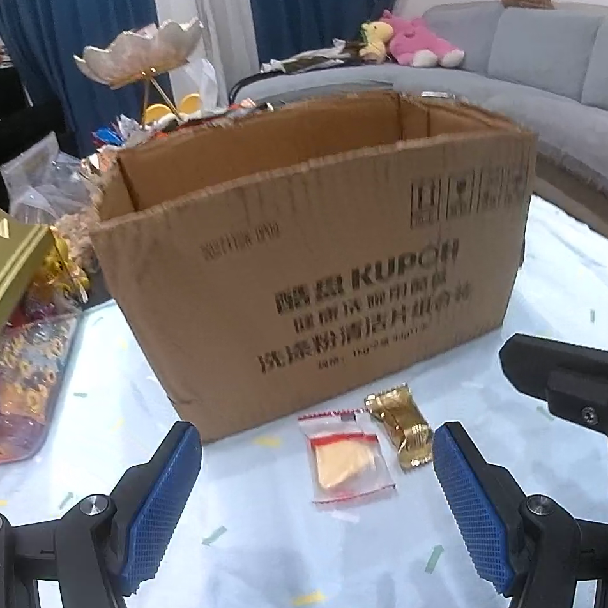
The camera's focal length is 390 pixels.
1. Could you tell me the width of the gold-wrapped candy in centimeters? Number only.
2.2
2. Report the point-to-point distance between the open cardboard box at (322, 274) and the gold-wrapped candy at (402, 425). I need it in centimeters. Number only.
9.6
